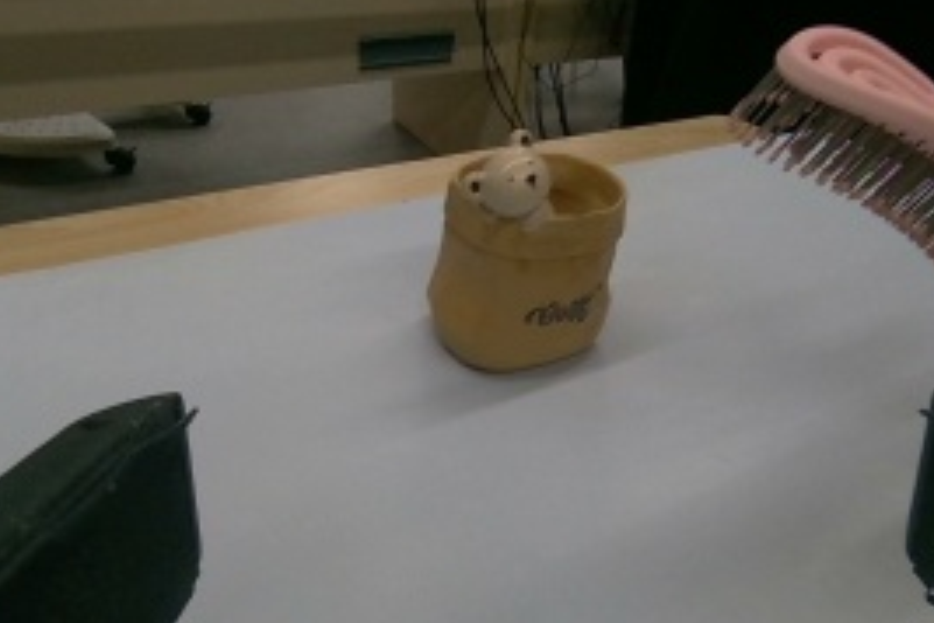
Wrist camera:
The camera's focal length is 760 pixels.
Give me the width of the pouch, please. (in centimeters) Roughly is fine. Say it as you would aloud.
Eight centimetres.

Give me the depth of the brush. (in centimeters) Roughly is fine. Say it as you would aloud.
Twenty-one centimetres.

